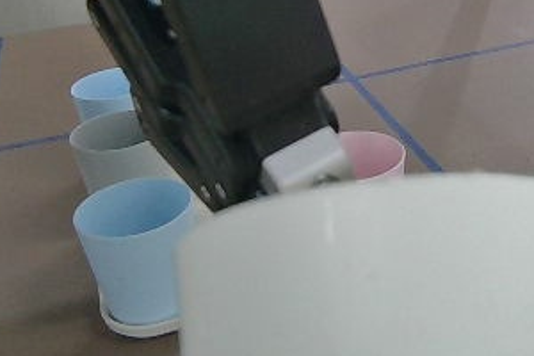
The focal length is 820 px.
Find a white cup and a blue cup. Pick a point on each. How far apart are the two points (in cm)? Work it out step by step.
White cup: at (408, 351), depth ~ 14.7 cm
Blue cup: at (114, 241), depth ~ 50.5 cm
Gap in the image plane ~ 16.9 cm
Depth gap = 50.5 - 14.7 = 35.8 cm
Distance = sqrt(gap in the image plane**2 + depth gap**2) = sqrt(16.9**2 + 35.8**2) = 39.6 cm
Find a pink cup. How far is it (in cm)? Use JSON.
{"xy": [376, 155], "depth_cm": 60.8}
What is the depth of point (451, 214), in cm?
15.0
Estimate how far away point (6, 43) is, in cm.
114.9
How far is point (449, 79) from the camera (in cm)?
91.9
